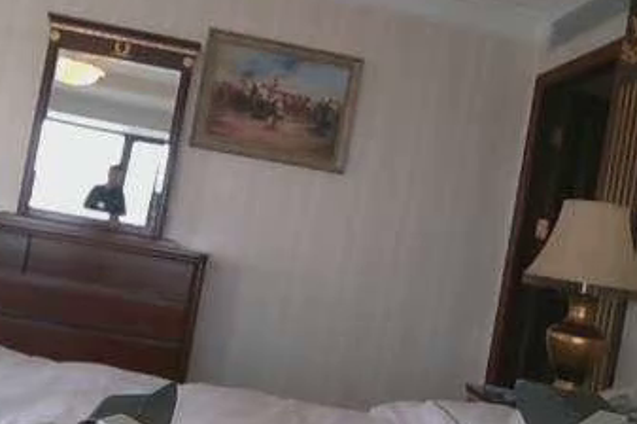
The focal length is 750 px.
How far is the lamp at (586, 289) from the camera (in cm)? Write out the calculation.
Actual size ≈ 55.4 cm
Opposite edges: (566, 200), (601, 355)
Apparent size = sqrt((601 - 566)^2 + (355 - 200)^2) = 159 px
Distance = focal length * actual size / apparent size = 750 * 55.4 / 159 = 261.3 cm
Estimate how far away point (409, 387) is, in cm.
383.3
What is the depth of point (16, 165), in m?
3.556
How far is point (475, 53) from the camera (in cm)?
390.2
